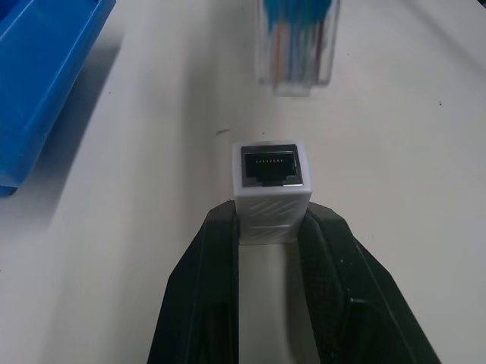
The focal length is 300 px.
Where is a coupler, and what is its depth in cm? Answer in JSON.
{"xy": [271, 190], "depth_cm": 7.9}
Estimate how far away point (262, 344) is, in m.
0.083
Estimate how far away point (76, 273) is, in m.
0.098
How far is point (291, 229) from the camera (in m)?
0.092
